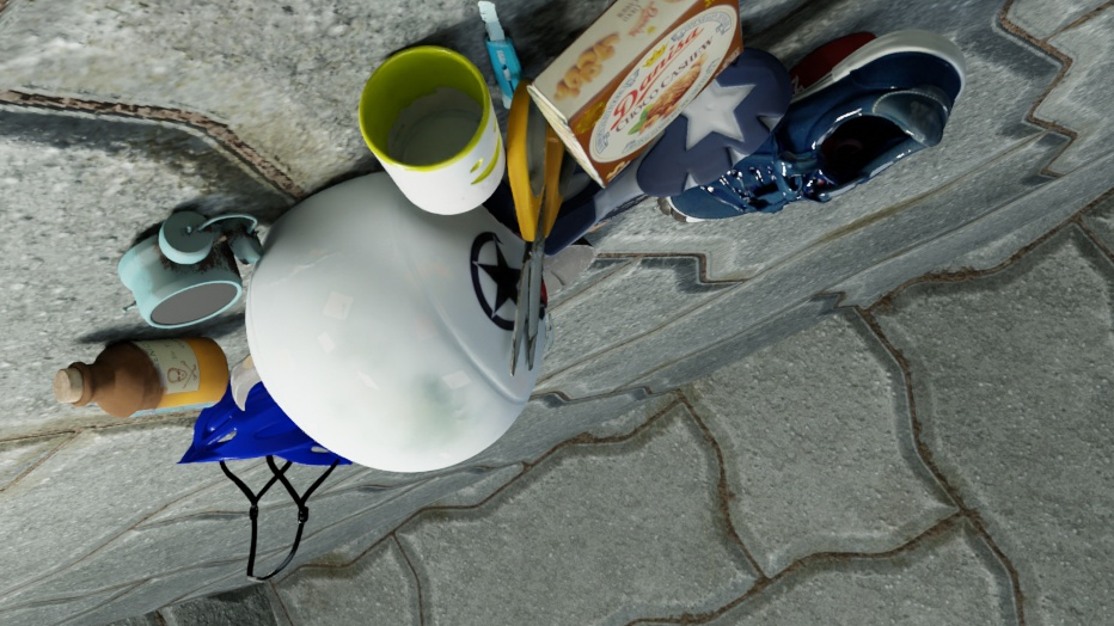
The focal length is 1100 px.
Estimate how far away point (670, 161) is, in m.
0.865
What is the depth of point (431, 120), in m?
0.681
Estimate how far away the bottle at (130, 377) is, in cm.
98.5
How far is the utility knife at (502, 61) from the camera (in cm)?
72.8
